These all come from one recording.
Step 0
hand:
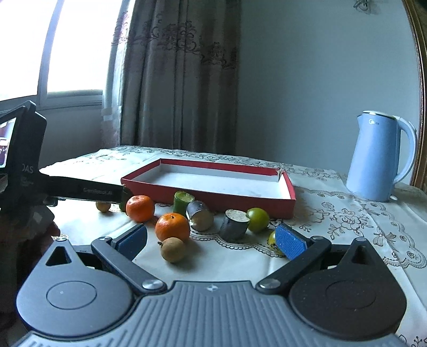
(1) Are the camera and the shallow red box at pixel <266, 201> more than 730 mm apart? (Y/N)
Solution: N.
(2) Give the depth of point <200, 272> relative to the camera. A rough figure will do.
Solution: Roughly 197 mm.
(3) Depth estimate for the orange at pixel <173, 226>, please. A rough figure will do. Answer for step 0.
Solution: It's about 225 mm away.
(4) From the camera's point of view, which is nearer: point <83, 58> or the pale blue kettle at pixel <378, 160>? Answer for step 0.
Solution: It looks like the pale blue kettle at pixel <378, 160> is nearer.
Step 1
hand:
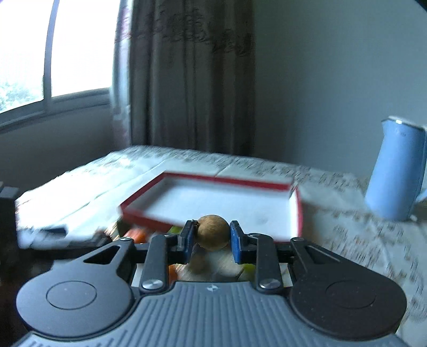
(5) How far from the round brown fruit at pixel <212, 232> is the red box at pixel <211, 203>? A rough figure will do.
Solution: Roughly 289 mm in a straight line.
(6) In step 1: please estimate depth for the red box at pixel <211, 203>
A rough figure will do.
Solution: About 410 mm.
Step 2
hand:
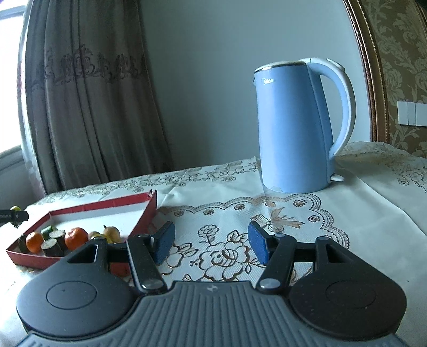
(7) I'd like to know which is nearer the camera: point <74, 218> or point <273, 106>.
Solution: point <273, 106>
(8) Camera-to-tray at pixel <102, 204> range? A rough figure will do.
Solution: Estimated at 377 mm.
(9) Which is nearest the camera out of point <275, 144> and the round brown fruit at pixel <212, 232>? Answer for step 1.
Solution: The round brown fruit at pixel <212, 232> is closer to the camera.
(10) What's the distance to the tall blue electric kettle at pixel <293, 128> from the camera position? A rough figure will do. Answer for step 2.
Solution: 298 mm from the camera.
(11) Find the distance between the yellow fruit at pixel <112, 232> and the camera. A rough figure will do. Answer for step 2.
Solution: 270 mm, roughly.
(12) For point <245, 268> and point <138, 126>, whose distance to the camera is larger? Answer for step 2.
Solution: Point <138, 126> lies farther out.
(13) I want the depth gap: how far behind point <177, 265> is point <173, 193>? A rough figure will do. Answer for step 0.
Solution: 121 mm, approximately.
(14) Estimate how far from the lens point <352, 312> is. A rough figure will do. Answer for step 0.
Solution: About 35 mm from the camera.
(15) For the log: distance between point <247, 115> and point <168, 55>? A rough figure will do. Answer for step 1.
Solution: About 697 mm, straight-line.
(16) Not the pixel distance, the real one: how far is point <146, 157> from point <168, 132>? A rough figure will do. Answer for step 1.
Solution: That's roughly 320 mm.
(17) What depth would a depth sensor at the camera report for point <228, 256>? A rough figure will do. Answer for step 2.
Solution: The depth is 217 mm.
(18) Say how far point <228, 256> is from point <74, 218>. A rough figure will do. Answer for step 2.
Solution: ~376 mm
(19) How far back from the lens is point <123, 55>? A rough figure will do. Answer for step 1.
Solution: 740 mm, roughly.
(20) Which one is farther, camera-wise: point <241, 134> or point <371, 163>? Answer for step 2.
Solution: It would be point <241, 134>.
